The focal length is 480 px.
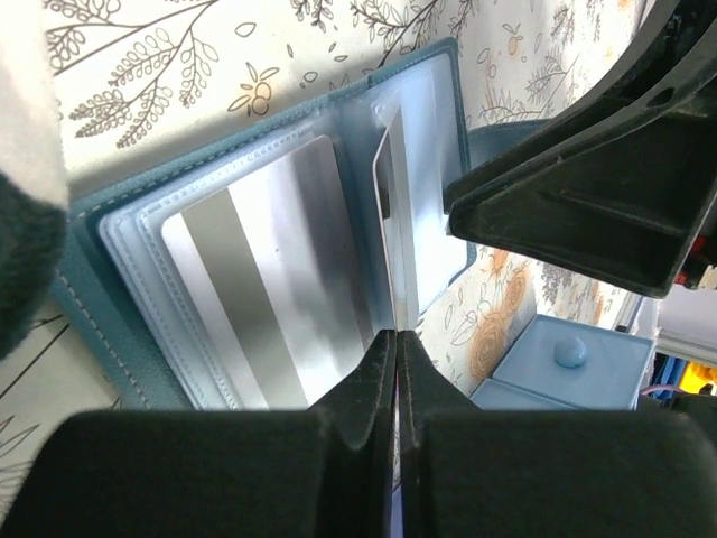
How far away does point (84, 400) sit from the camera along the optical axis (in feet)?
0.39

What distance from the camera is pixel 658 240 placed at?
0.514 feet

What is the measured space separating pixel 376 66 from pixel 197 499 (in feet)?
0.51

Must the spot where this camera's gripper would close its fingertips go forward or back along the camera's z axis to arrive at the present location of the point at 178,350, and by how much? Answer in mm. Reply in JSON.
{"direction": "back", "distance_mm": 33}

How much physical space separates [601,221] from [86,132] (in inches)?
6.02

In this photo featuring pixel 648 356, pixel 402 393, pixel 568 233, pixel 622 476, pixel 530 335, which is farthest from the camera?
pixel 530 335

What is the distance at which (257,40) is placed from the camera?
0.13 m

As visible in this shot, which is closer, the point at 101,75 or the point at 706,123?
the point at 101,75

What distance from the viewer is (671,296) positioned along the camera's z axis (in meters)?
0.73

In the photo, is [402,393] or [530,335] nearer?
[402,393]

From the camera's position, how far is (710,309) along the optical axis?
0.70m

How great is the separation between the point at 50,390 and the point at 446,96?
6.05 inches

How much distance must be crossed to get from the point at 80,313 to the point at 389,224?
83 mm

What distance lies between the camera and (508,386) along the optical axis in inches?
10.79

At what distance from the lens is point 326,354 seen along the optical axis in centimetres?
15.6

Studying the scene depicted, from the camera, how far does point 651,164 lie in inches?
5.91

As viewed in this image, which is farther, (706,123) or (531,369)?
(531,369)

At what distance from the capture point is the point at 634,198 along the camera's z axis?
0.512 ft

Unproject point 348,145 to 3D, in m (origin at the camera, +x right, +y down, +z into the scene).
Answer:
(-0.002, -0.038, 0.148)

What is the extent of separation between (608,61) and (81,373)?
14.61 inches

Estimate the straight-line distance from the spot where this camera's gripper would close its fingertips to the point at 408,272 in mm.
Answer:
24

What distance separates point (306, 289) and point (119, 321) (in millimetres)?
49

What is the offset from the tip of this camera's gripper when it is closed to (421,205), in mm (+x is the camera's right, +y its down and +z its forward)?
(10, -43, 26)

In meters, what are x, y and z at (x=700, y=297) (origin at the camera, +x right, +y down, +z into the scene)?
(0.536, 0.045, 0.698)

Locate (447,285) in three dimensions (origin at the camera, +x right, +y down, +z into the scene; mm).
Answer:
(40, 7, 212)

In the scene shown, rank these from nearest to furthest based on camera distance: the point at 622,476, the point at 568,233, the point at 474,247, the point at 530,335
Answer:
the point at 622,476 < the point at 568,233 < the point at 474,247 < the point at 530,335

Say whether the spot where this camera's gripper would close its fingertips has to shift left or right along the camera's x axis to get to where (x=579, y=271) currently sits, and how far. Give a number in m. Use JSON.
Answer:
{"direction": "right", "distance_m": 0.066}
